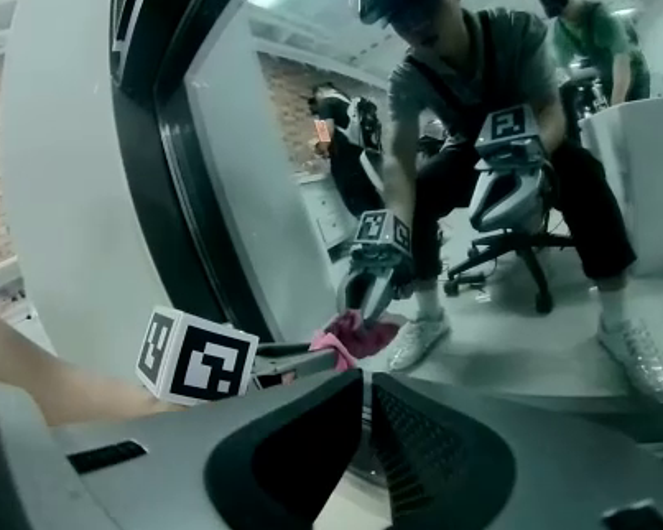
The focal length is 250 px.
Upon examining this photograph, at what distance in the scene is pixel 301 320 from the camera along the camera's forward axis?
2.449 ft

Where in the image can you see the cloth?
(343, 341)

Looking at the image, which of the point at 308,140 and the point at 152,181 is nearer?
the point at 152,181

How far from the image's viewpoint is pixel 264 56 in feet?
7.24

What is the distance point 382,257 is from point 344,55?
384.1cm

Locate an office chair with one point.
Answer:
(504, 246)

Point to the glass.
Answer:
[653, 81]

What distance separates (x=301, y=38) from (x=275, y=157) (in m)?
2.83

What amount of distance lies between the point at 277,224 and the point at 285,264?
0.381ft

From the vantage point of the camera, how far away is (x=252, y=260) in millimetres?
645

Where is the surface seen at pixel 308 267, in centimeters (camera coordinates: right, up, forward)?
(-7.3, -0.8, 78.7)

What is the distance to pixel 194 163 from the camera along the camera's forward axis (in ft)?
1.77

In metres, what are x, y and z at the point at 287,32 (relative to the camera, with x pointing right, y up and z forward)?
(-0.585, 2.575, 2.135)

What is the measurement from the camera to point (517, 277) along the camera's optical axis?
2.642ft

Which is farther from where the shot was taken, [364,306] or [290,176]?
[290,176]

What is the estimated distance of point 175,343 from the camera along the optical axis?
0.16 meters

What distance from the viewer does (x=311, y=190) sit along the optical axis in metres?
1.83

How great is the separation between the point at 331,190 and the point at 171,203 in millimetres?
1586

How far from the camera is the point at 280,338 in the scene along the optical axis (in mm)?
687

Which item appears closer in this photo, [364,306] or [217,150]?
[364,306]
